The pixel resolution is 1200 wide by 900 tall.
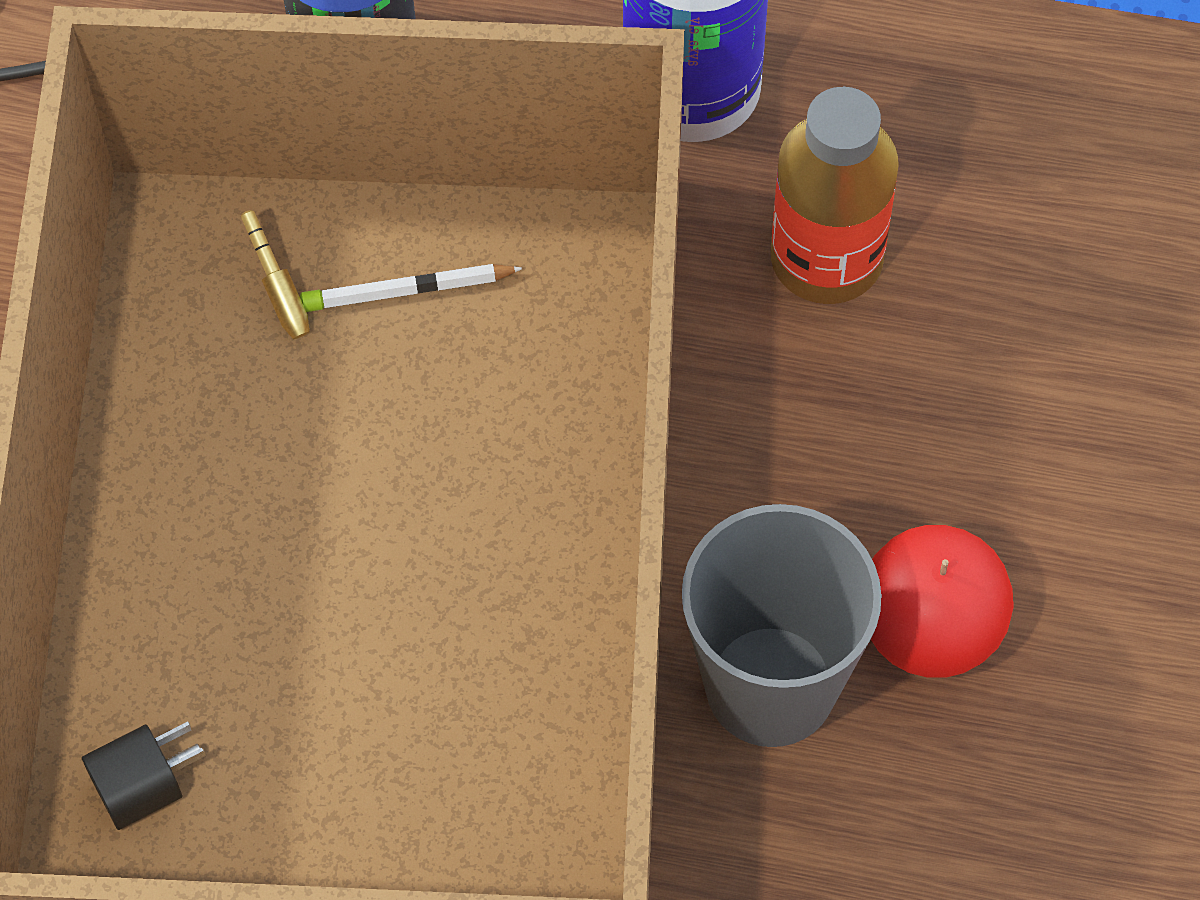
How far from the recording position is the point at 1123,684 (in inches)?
49.23

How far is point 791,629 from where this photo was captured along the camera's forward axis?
4.118ft

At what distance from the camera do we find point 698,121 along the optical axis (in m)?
1.351

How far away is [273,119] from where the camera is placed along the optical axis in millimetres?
1312

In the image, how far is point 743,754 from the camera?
1.238m

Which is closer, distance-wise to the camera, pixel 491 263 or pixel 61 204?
pixel 61 204

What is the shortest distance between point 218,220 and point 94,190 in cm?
6.0

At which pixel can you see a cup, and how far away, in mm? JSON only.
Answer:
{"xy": [778, 619], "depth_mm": 1251}

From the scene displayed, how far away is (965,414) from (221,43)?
1.153 ft

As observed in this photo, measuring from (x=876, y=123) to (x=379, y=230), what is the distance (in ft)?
0.778

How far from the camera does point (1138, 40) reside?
138.9 centimetres

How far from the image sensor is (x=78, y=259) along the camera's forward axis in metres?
1.286

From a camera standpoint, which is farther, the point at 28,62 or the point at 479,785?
the point at 28,62

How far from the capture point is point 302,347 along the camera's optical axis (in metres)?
1.318

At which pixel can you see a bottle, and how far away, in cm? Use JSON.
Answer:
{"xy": [834, 199], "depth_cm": 125.6}

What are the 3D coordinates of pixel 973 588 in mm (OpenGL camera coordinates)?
(148, -55, -1210)

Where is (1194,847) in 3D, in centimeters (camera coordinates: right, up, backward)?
(23.8, -15.9, -122.0)

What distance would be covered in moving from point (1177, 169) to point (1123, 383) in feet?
0.367

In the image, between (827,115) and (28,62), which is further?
(28,62)
